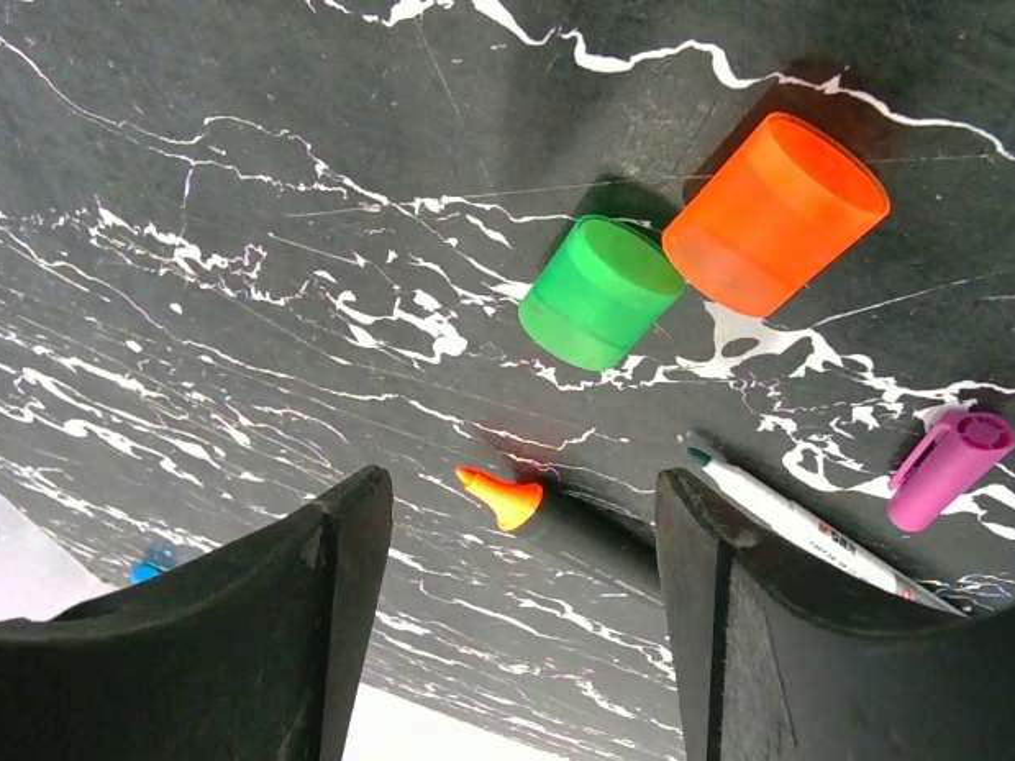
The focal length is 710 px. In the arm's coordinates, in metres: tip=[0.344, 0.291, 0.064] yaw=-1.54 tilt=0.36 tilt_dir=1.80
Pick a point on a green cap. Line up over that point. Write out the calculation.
Green cap: at (605, 287)
Where the gripper would land: (569, 371)
Offset right in the picture ≈ 0.007 m
Offset up in the picture ≈ 0.028 m
Picture right, in the arm's axes = (cos(yaw), sin(yaw)) = (cos(-1.54), sin(-1.54)) = (0.031, -1.000)
Picture up, in the arm's axes = (-sin(yaw), cos(yaw)) = (1.000, 0.031)
Move = offset right × picture right + offset up × picture up = 0.007 × (0.031, -1.000) + 0.028 × (1.000, 0.031) = (0.028, -0.006) m
Goal = tip + move = (0.344, 0.291) + (0.028, -0.006) = (0.372, 0.285) m
Length of the move = √(0.028² + (-0.006)²) = 0.029 m
Lined up to begin with (within 0.02 m)? 0.029 ≥ 0.02, so no
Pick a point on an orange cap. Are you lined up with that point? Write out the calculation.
Orange cap: at (789, 204)
Where the gripper would land: (569, 371)
Offset right in the picture ≈ 0.036 m
Offset up in the picture ≈ 0.057 m
Picture right, in the arm's axes = (cos(yaw), sin(yaw)) = (cos(-1.54), sin(-1.54)) = (0.031, -1.000)
Picture up, in the arm's axes = (-sin(yaw), cos(yaw)) = (1.000, 0.031)
Move = offset right × picture right + offset up × picture up = 0.036 × (0.031, -1.000) + 0.057 × (1.000, 0.031) = (0.058, -0.034) m
Goal = tip + move = (0.344, 0.291) + (0.058, -0.034) = (0.402, 0.257) m
Length of the move = √(0.058² + (-0.034)²) = 0.067 m
Lined up (within 0.02 m)? 0.067 ≥ 0.02, so no
